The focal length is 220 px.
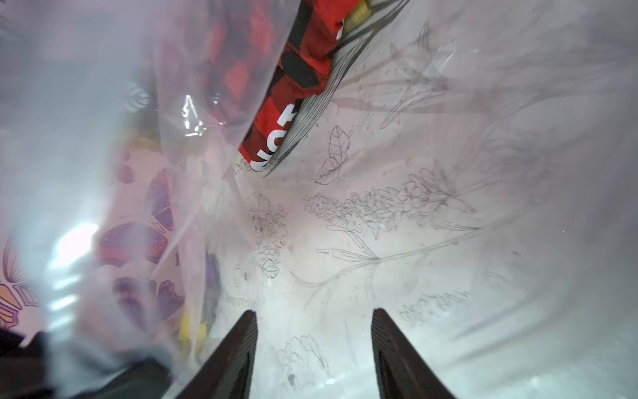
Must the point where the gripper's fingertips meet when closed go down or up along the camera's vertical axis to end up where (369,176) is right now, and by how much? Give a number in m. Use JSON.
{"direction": "up", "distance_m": 0.069}

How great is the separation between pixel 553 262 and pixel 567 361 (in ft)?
0.16

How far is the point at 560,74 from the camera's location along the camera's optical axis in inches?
5.09

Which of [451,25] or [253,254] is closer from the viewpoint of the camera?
[451,25]

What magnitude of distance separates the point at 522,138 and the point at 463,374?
0.15 m

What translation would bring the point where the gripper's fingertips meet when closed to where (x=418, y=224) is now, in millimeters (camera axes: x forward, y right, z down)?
(88, 85, -30)

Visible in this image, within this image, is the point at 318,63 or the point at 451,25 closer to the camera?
the point at 451,25

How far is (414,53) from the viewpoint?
191 millimetres

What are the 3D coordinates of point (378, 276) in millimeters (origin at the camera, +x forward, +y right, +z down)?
(207, 60, 69)

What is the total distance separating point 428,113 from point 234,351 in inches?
7.65

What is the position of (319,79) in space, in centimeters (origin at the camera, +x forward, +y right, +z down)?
(25.7, 0.7, -12.5)

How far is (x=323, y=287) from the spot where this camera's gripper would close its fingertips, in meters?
0.17

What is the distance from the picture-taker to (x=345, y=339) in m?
0.23

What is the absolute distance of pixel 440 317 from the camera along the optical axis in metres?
0.17

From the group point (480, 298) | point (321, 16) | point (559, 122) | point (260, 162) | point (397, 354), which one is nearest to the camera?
point (397, 354)

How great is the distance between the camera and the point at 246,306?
38.4 cm

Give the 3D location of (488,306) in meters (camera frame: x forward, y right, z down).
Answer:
(0.149, 0.116, 0.068)

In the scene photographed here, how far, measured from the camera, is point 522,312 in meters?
0.14

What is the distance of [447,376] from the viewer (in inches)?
6.46

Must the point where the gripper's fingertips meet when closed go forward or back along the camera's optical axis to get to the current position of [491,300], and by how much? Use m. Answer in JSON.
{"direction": "forward", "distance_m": 0.053}

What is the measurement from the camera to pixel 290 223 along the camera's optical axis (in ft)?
0.99

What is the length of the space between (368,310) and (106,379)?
18.6 centimetres

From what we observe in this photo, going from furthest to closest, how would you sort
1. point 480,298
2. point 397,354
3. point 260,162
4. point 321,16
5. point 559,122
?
point 260,162 > point 321,16 > point 480,298 > point 559,122 > point 397,354

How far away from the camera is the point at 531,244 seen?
0.444 feet

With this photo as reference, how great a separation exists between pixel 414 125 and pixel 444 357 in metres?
0.17

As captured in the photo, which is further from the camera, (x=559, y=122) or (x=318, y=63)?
(x=318, y=63)

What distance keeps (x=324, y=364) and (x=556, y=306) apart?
0.21 metres
